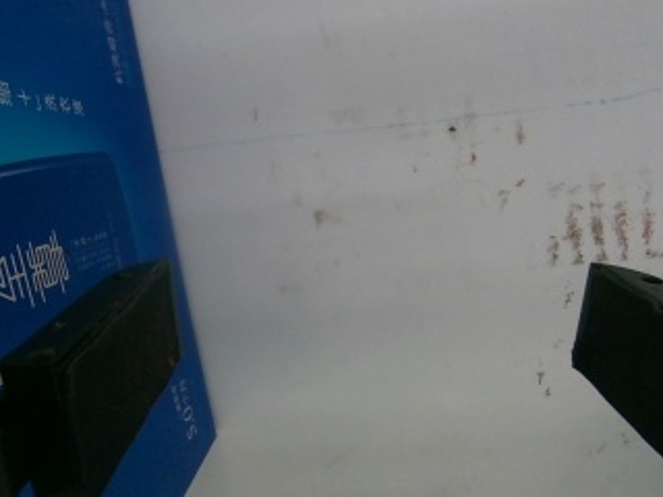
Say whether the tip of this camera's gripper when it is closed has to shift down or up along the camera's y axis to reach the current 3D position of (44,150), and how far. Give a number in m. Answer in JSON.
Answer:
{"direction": "up", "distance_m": 0.038}

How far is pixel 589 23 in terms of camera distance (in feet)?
0.658

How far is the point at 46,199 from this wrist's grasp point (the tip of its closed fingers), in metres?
0.103

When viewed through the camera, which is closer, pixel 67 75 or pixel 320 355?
pixel 67 75

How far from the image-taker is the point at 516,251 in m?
0.224

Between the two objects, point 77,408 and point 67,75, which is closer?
point 77,408

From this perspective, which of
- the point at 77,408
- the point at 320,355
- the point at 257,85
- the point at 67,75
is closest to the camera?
the point at 77,408

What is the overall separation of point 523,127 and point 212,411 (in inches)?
8.72

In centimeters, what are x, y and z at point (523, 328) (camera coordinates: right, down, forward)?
(9.9, 4.1, 23.3)

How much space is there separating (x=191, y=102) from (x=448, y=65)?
0.123 meters

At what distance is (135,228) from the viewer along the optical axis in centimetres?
19.2

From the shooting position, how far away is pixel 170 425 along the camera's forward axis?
0.671ft

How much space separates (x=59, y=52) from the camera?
15.2cm

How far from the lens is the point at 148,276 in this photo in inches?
3.41

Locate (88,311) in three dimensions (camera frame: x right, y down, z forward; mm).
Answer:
(-40, 10, 74)

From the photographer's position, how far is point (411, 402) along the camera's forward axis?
246 mm

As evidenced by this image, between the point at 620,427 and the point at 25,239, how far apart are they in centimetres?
28.7

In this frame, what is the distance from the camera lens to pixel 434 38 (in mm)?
206

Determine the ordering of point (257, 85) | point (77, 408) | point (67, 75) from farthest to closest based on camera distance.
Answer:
point (257, 85) > point (67, 75) > point (77, 408)

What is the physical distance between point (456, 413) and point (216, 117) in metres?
0.200

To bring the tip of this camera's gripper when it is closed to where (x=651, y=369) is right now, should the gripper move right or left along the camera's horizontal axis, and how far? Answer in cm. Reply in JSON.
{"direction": "right", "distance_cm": 4.2}

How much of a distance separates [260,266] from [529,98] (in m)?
0.154

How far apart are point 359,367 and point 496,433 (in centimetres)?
8.5

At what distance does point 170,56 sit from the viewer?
0.703 ft

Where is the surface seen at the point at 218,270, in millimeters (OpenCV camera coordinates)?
(-59, 11, 236)

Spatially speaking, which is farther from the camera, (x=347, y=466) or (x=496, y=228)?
(x=347, y=466)

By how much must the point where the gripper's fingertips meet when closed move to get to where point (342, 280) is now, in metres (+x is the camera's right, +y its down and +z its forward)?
(-0.003, 0.009, 0.119)
